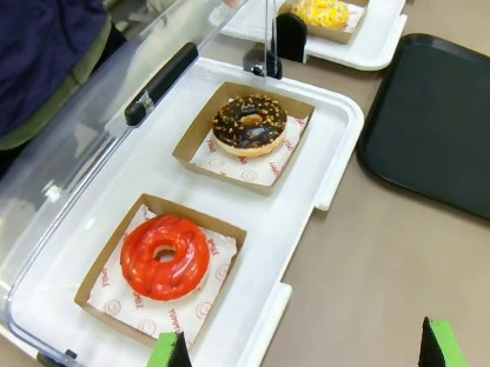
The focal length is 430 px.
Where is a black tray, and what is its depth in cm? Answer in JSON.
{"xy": [454, 135], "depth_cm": 55.6}
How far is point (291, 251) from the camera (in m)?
0.44
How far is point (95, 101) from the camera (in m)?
0.32
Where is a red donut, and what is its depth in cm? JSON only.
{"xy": [158, 280], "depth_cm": 39.9}
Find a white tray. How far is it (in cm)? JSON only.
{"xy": [231, 345], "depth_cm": 39.6}
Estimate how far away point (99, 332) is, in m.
0.40
